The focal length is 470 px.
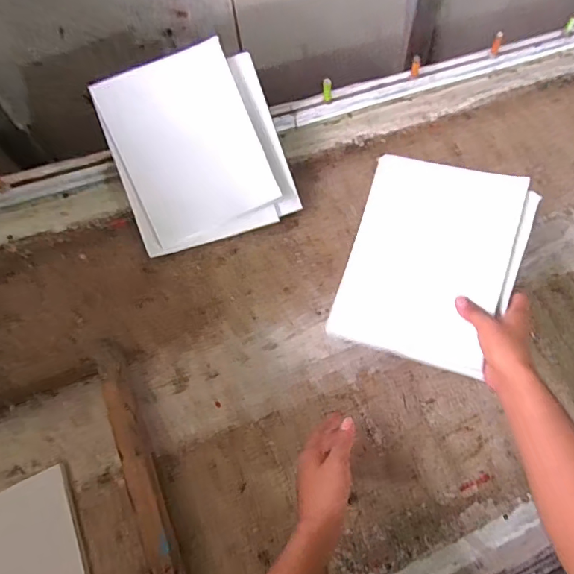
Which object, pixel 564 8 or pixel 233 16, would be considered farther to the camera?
pixel 564 8

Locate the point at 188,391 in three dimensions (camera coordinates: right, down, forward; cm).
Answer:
(-13.7, 15.5, 70.3)

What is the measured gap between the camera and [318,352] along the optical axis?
0.71 meters

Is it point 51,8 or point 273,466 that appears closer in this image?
point 273,466

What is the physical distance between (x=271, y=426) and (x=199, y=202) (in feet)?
1.22

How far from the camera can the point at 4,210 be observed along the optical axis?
0.83 meters

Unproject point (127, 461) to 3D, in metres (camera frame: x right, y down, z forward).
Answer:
(-0.194, 0.221, 0.616)

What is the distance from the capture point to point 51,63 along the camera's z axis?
1.08 m

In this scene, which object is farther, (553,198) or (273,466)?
(553,198)

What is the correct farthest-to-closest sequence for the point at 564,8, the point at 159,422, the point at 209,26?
the point at 564,8, the point at 209,26, the point at 159,422

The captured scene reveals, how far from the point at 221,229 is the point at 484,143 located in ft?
1.69

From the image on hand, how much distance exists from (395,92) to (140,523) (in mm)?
828

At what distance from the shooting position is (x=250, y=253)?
31.26 inches

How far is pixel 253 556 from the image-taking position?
0.60 m

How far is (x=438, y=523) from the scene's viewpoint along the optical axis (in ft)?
1.92

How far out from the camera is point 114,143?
2.540ft

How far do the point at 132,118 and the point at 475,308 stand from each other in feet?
1.92

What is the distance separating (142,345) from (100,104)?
1.209ft

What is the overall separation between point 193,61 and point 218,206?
0.22 meters

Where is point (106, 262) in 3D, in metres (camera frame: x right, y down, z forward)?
(-0.274, -0.035, 0.795)

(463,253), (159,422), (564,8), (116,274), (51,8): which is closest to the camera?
(463,253)

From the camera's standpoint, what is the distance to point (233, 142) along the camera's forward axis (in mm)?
783

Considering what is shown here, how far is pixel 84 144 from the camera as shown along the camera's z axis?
120.2 cm
